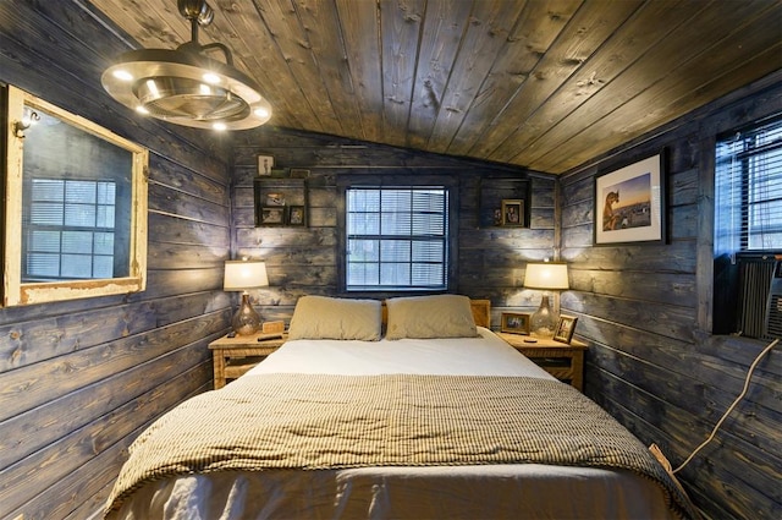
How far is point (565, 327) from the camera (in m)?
2.699
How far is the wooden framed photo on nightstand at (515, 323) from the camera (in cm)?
296.3
